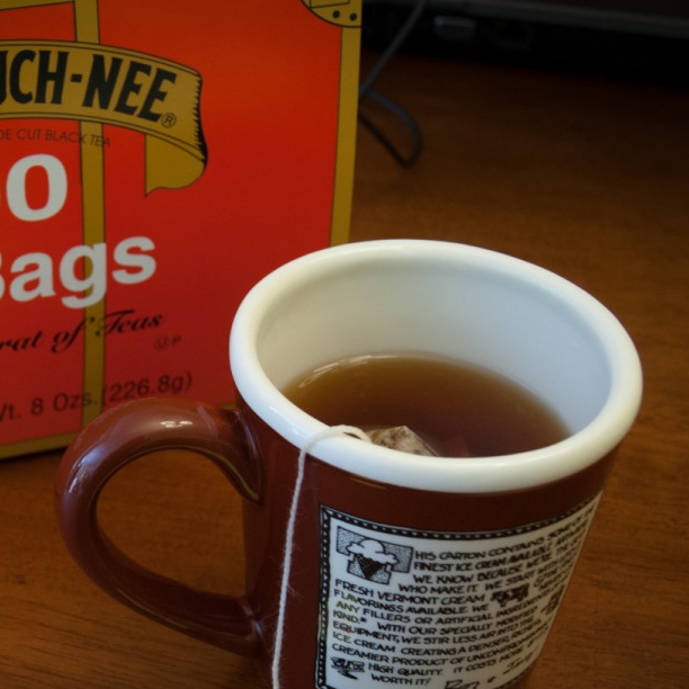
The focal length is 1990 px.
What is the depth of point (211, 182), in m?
0.509
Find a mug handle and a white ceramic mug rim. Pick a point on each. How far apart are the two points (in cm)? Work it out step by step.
Mug handle: pixel (116, 564), depth ≈ 44.4 cm
White ceramic mug rim: pixel (419, 465), depth ≈ 39.4 cm
Gap in the image plane ≈ 6.6 cm
Depth gap = 44.4 - 39.4 = 5.0 cm
Straight-line distance = sqrt(gap in the image plane^2 + depth gap^2) = sqrt(6.6^2 + 5.0^2) = 8.3 cm
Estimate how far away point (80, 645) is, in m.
0.477
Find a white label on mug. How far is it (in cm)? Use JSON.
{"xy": [437, 608], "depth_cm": 41.6}
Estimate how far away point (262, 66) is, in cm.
49.7
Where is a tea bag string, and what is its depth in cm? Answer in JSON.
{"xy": [289, 564], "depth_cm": 43.0}
